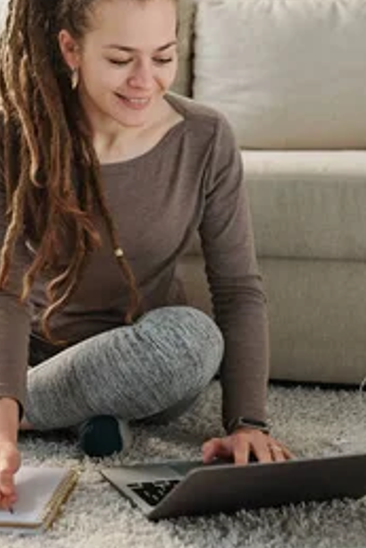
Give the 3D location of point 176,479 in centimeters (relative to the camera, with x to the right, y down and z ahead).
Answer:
(-1, 25, 153)

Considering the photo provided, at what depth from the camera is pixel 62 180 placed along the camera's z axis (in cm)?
156

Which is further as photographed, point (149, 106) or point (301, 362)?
point (301, 362)

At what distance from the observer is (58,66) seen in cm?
155

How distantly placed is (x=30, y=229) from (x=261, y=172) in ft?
2.15

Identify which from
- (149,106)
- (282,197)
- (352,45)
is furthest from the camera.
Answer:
(352,45)

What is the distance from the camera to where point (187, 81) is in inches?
113

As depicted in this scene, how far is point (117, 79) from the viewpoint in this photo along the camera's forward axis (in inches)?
58.0

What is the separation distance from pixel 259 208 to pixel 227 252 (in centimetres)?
47

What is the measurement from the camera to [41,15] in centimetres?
152

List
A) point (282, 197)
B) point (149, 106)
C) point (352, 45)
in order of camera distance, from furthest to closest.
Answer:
point (352, 45) → point (282, 197) → point (149, 106)

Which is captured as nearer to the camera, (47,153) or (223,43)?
(47,153)

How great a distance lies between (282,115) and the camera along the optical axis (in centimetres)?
275

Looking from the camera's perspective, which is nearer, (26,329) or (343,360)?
(26,329)

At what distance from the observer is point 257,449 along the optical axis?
57.3 inches

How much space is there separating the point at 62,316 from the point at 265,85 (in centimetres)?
119

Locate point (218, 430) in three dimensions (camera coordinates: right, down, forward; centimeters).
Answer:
(5, 23, 185)

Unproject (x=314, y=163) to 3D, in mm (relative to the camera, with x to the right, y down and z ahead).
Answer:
(236, -198, 2184)

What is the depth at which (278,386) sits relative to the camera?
2.20 metres

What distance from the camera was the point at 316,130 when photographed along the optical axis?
2.73 meters

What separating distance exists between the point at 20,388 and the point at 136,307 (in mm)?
259

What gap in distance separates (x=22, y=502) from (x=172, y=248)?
448 mm

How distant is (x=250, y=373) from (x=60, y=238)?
0.31 meters
